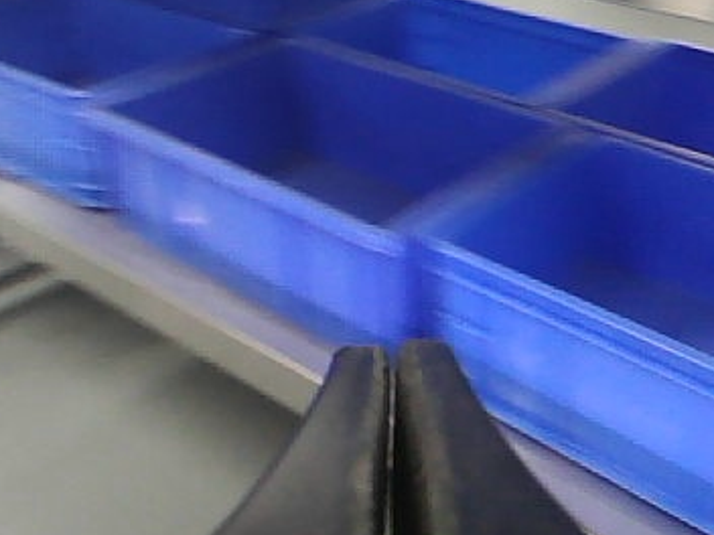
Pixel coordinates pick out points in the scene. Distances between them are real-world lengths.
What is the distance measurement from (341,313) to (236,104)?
0.438m

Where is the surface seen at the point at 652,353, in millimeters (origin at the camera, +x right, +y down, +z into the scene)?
(229, 67, 786)

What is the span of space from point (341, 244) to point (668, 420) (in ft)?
1.082

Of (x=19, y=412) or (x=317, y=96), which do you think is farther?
(x=19, y=412)

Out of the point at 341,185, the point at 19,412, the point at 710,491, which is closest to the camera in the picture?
the point at 710,491

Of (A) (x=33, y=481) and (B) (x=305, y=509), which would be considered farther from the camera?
(A) (x=33, y=481)

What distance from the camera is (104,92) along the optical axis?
1.182 m

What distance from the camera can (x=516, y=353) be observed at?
893mm

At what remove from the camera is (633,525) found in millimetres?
817

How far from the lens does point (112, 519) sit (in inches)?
54.05

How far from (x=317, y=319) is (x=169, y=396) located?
632 mm

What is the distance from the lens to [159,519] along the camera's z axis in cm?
137.2

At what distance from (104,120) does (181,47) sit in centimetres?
37.7

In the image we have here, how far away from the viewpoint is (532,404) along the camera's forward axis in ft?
2.981

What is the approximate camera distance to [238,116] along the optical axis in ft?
4.352

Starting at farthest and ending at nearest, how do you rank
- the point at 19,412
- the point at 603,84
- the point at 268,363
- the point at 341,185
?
1. the point at 19,412
2. the point at 341,185
3. the point at 603,84
4. the point at 268,363

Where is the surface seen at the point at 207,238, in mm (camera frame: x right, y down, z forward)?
(-163, -32, 1102)

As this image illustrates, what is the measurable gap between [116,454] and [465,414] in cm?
144.7

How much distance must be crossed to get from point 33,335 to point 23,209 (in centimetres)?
50.2

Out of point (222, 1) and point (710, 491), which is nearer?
point (710, 491)

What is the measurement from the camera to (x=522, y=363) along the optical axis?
89.2cm

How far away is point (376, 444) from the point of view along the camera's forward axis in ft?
0.311

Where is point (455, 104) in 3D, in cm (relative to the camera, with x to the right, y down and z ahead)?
(11.8, -19.8, 120.2)
